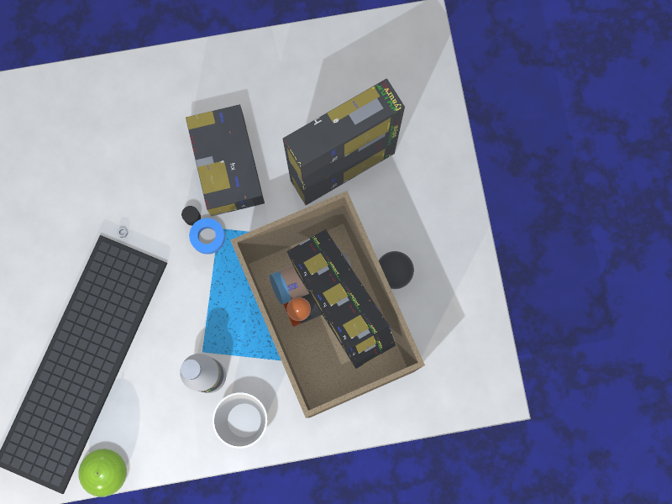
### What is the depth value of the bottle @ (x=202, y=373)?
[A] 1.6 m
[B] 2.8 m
A

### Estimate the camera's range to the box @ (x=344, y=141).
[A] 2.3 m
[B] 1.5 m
B

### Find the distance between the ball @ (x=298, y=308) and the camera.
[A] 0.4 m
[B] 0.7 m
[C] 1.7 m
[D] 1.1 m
C

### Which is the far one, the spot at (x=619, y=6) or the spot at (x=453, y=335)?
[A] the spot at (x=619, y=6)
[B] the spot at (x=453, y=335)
A

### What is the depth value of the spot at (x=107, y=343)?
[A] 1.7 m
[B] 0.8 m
A

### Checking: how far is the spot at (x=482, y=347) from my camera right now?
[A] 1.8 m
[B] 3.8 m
A

